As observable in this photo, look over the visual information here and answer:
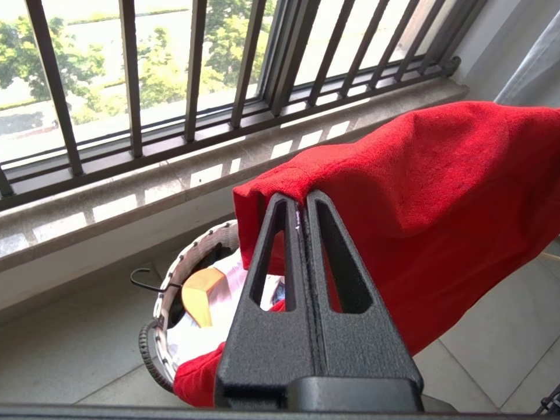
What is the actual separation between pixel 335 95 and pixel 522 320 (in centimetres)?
97.1

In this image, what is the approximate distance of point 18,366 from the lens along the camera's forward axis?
2.737 ft

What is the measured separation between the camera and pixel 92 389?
84.9 centimetres

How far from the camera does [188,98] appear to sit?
2.645 ft

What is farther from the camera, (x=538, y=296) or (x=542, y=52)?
(x=538, y=296)

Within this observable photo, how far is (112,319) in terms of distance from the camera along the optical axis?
37.42 inches

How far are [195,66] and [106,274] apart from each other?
0.583 metres

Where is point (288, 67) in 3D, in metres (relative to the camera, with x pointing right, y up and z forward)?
(0.021, 0.355, 0.953)

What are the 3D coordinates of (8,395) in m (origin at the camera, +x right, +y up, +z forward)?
(-0.598, -0.408, 0.801)

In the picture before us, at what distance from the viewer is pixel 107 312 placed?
0.957 metres

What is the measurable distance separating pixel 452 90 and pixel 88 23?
4.462 feet

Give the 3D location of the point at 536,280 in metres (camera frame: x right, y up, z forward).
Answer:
(0.942, -0.261, 1.417)

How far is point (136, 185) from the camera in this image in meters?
0.863

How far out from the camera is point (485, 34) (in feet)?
4.709

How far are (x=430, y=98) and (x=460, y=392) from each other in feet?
3.260

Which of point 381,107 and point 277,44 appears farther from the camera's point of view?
point 381,107

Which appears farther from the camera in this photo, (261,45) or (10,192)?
(261,45)

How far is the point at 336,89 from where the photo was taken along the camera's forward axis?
117.3 cm

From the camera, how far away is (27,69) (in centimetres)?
59.8

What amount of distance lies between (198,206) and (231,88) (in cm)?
31.2

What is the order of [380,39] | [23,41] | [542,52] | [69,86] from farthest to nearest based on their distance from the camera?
[380,39] > [542,52] > [69,86] > [23,41]

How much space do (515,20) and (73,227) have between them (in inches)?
60.76

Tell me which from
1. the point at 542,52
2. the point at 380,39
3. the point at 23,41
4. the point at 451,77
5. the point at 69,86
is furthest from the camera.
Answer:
the point at 451,77
